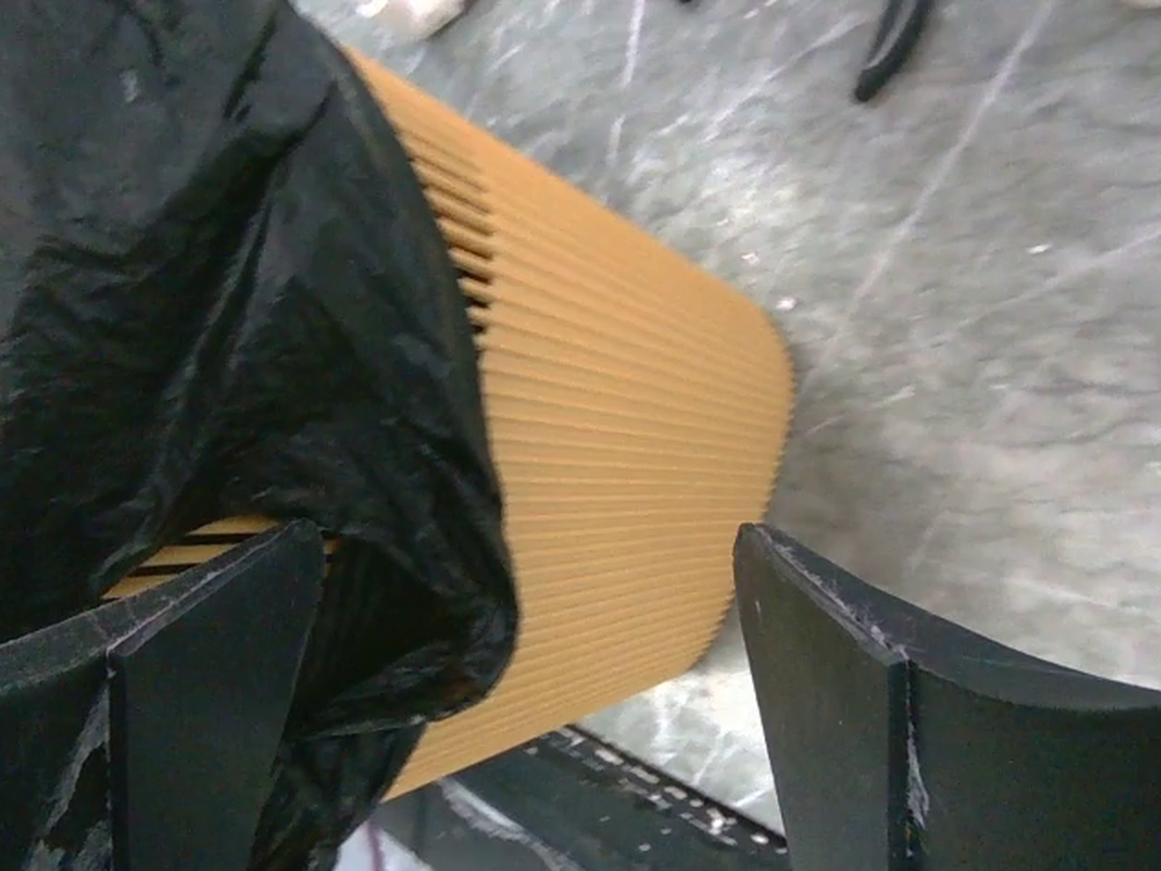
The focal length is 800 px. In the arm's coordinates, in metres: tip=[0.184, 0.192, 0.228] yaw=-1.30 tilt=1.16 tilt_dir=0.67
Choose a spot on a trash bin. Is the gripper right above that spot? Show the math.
Trash bin: pixel (633, 356)
Going straight down, the gripper lands at: (915, 541)
Offset right in the image ≈ -0.043 m
Offset up in the image ≈ 0.059 m
Image right, in the arm's axes = (cos(yaw), sin(yaw)) = (cos(-1.30), sin(-1.30)) = (0.267, -0.964)
Image up, in the arm's axes = (-sin(yaw), cos(yaw)) = (0.964, 0.267)
Move = offset right × image right + offset up × image up = -0.043 × (0.267, -0.964) + 0.059 × (0.964, 0.267) = (0.045, 0.057) m
Goal = tip + move = (0.184, 0.192) + (0.045, 0.057) = (0.229, 0.249) m
Length of the move = √(0.045² + 0.057²) = 0.073 m
Lined up (within 0.02 m)? 0.073 ≥ 0.02, so no
